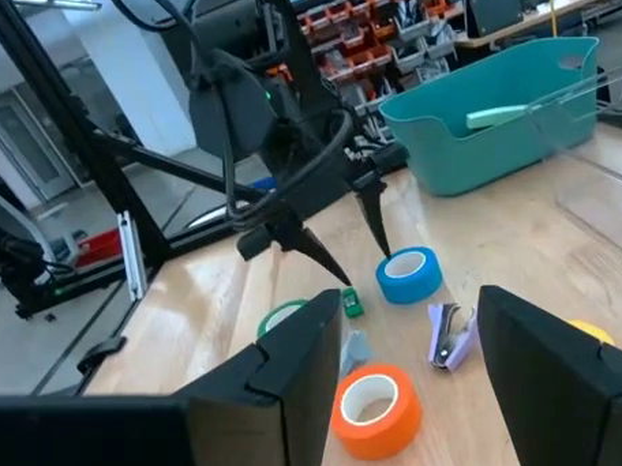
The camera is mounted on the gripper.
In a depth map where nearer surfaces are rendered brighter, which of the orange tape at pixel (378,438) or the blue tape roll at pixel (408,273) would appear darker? The blue tape roll
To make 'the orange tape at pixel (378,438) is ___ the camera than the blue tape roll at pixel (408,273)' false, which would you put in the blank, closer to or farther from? Farther from
